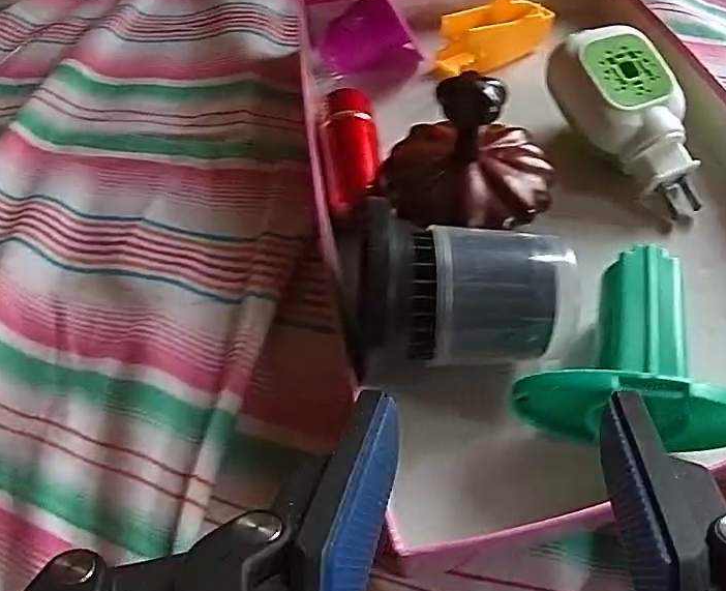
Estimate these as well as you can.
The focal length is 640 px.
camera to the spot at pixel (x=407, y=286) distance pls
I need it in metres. 0.178 meters
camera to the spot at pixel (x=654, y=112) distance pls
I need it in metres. 0.234 meters
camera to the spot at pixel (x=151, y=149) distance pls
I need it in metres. 0.309 meters
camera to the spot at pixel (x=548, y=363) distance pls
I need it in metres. 0.209 meters
